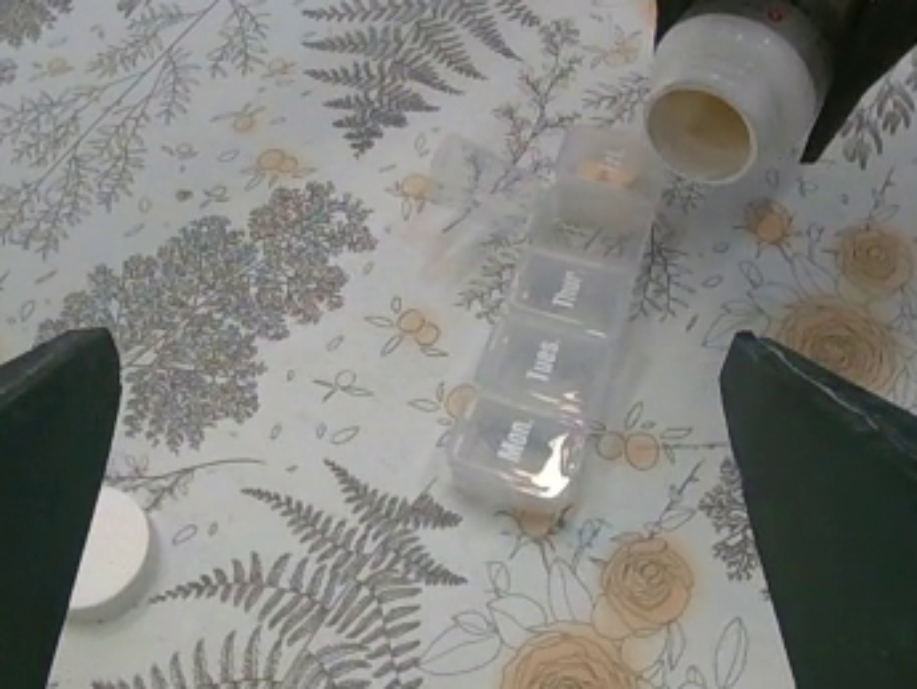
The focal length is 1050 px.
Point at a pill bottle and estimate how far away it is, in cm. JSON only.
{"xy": [737, 83], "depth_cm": 28.7}
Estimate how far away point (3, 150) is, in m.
0.431
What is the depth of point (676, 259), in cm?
37.8
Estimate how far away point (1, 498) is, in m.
0.111
